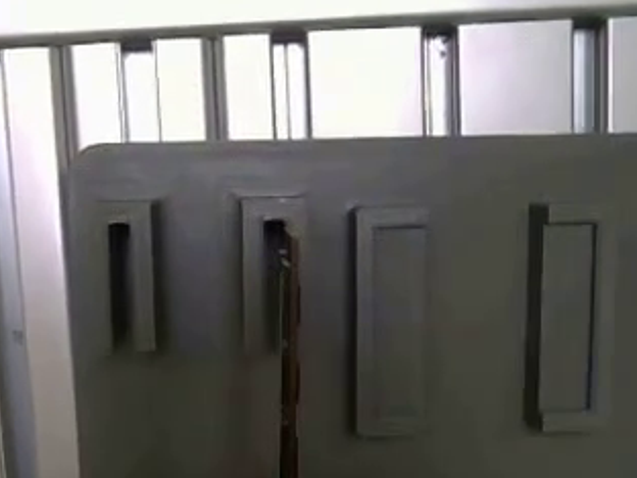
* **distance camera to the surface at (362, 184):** 8.2 inches
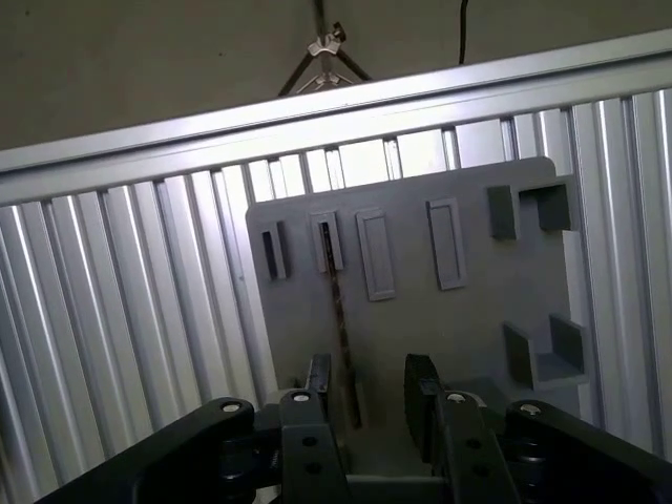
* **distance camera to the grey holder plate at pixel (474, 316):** 11.1 inches
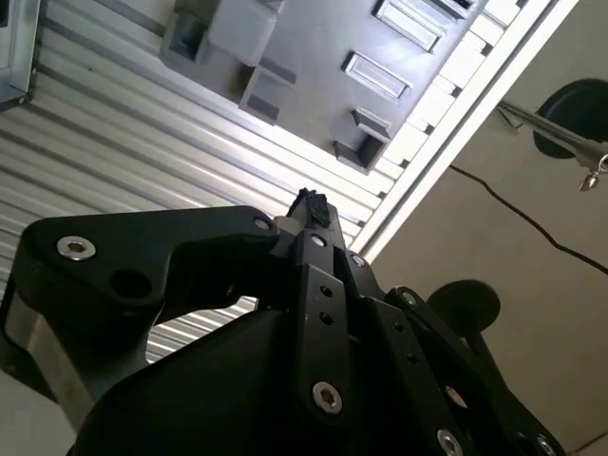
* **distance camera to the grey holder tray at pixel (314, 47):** 12.2 inches
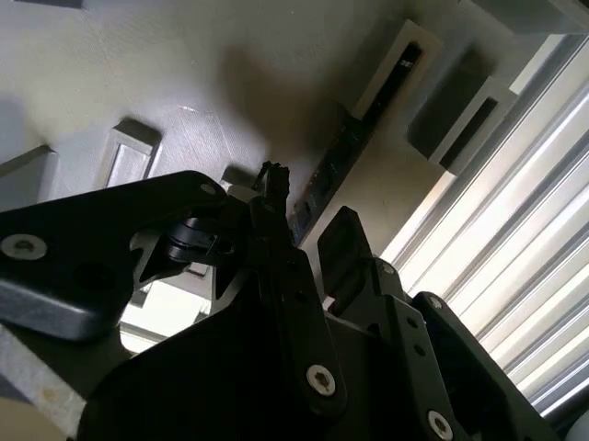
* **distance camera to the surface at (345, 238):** 5.3 inches
